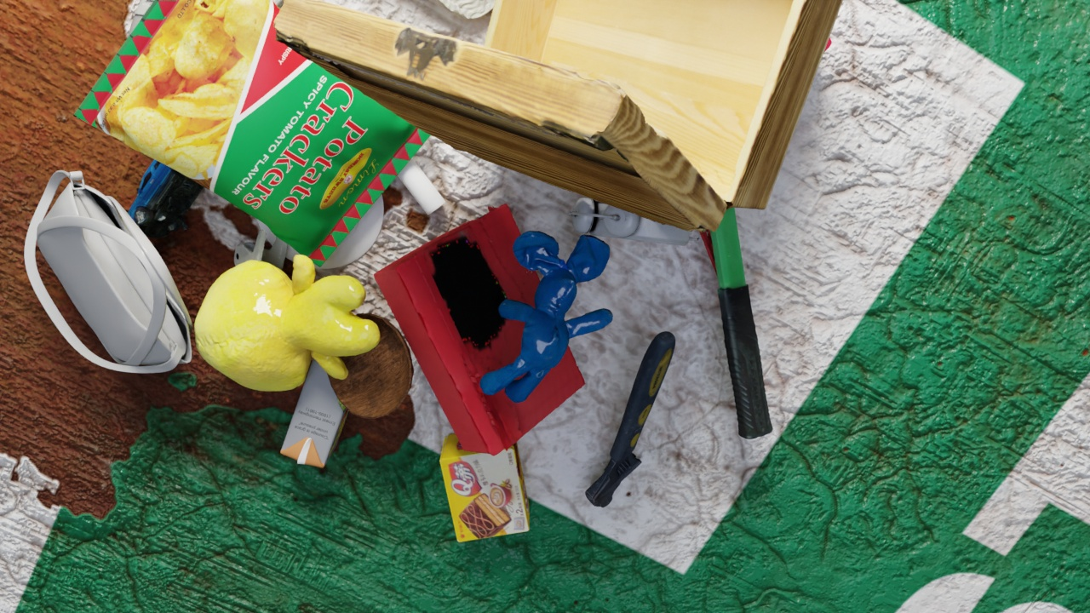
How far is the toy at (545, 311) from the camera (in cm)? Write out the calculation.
Edges: (551, 236), (511, 401)
Real span across the view: about 15.2 cm
Span in the image = sqrt((551 - 511)^2 + (401 - 236)^2) = 170 px
Focal length: about 780 px
Distance from the camera = focal length * real span / span in the image = 780 * 15.2 / 170 = 69.7 cm
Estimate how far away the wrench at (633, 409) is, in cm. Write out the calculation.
Edges: (673, 335), (600, 507)
Real span across the view: about 19.6 cm
Span in the image = sqrt((673 - 600)^2 + (507 - 335)^2) = 187 px
Distance from the camera = focal length * real span / span in the image = 780 * 19.6 / 187 = 81.8 cm
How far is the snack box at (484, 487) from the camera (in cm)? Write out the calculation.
Edges: (457, 439), (457, 541)
Real span across the view: about 11.4 cm
Span in the image = 541 - 439 = 102 px
Distance from the camera = focal length * real span / span in the image = 780 * 11.4 / 102 = 87.2 cm
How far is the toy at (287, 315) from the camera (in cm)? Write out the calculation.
Edges: (193, 330), (379, 330)
Real span across the view: about 17.9 cm
Span in the image = 379 - 193 = 186 px
Distance from the camera = focal length * real span / span in the image = 780 * 17.9 / 186 = 75.1 cm
